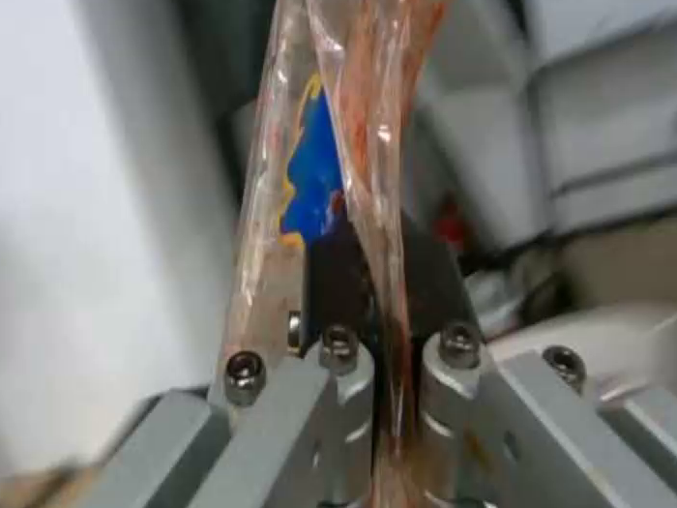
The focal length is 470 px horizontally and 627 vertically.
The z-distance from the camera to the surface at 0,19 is 65.3 cm.
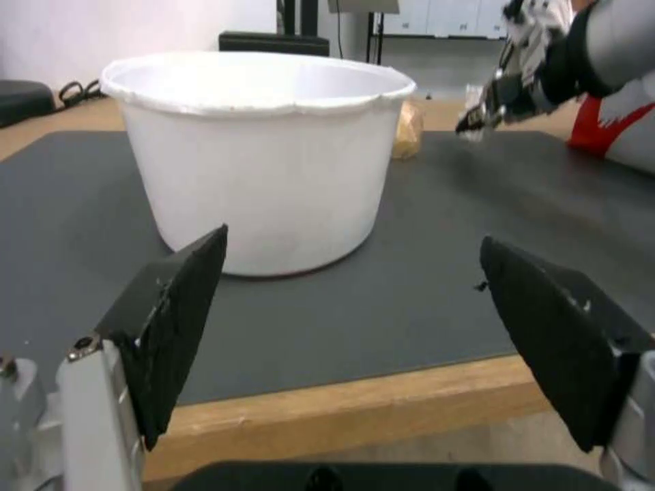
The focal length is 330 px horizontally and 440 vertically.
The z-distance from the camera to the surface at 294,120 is 17.2 cm.
